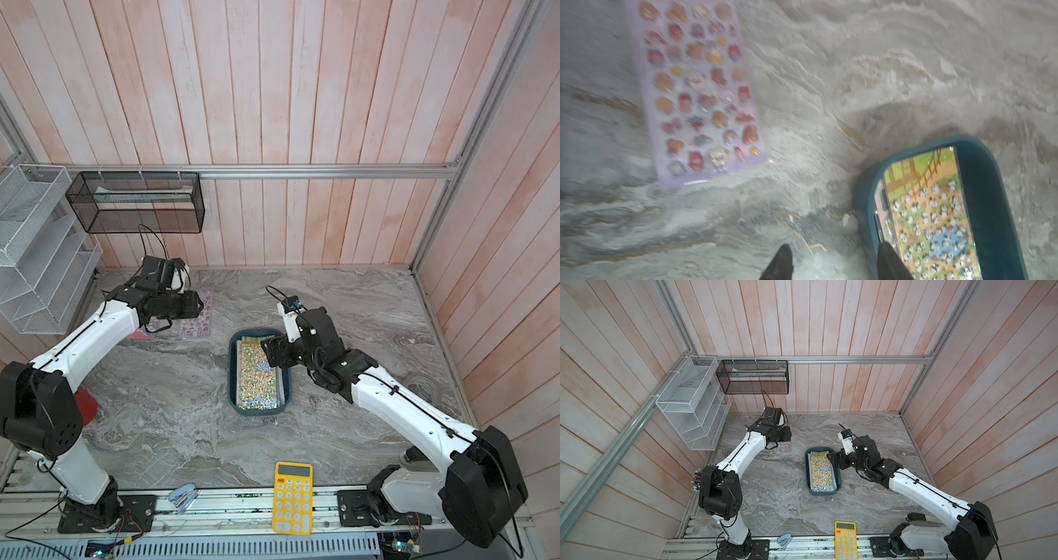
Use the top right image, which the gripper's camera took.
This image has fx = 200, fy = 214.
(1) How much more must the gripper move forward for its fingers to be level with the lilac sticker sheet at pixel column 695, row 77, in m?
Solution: 0.145 m
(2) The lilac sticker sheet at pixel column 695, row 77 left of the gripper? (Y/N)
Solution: Y
